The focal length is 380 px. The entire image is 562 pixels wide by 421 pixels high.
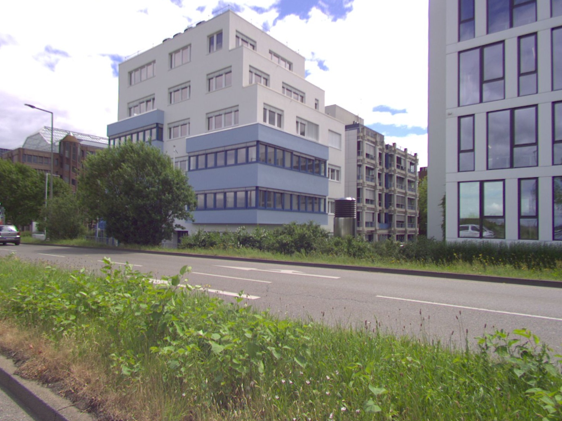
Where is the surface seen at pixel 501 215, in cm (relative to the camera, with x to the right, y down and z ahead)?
(1119, 27, 2036)

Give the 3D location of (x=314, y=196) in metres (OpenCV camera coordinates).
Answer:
(3.29, -1.38, 37.85)

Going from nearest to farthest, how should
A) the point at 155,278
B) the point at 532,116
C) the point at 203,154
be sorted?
the point at 155,278
the point at 532,116
the point at 203,154

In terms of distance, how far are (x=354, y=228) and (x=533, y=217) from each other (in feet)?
29.1

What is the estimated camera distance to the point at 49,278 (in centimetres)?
683

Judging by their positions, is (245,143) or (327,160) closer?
(245,143)

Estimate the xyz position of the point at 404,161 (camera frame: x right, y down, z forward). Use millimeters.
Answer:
(23500, -9116, 75100)

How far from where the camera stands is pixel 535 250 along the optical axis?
1856cm

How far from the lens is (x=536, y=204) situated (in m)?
19.5

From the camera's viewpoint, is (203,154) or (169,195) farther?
(203,154)

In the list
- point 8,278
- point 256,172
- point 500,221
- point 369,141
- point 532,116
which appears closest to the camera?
point 8,278

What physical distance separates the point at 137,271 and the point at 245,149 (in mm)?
21249

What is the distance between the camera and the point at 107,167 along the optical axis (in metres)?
20.5

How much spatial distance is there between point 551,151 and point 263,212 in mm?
18805

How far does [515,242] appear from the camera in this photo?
64.9 feet

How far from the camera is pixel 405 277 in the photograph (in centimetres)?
1031

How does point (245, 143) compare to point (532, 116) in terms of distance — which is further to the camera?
point (245, 143)

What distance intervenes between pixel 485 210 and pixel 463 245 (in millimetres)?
2249

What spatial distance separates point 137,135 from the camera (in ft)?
136

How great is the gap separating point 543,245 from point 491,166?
14.8 feet

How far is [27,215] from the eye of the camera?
63.1m

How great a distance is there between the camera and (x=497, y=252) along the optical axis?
19.3 m

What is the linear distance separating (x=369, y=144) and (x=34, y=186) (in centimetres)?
6066
